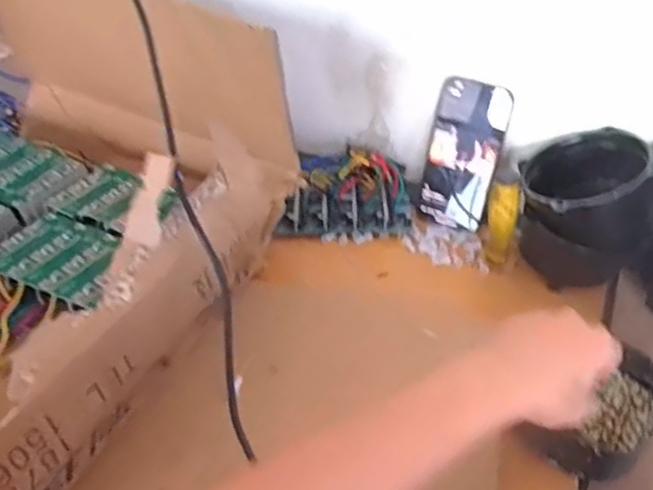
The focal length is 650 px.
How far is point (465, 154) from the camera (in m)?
0.719
